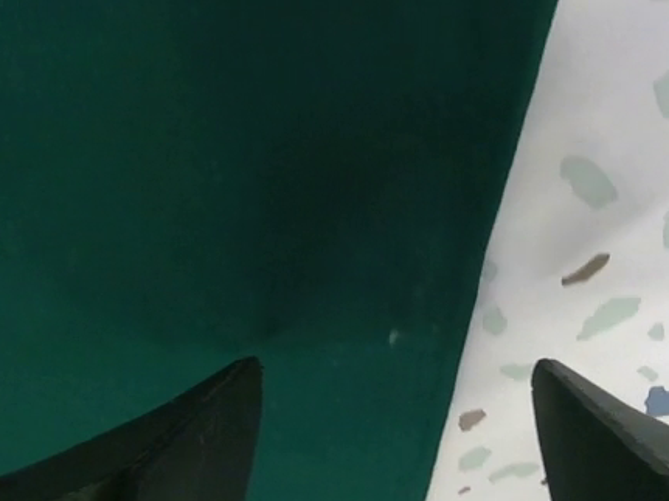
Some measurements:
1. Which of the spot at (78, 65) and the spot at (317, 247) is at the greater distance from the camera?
the spot at (317, 247)
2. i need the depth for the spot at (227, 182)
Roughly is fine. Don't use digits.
one hundred thirty-three millimetres
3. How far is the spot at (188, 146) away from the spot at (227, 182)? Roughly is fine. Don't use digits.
eleven millimetres
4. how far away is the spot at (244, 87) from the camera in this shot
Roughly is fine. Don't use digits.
one hundred twenty-two millimetres
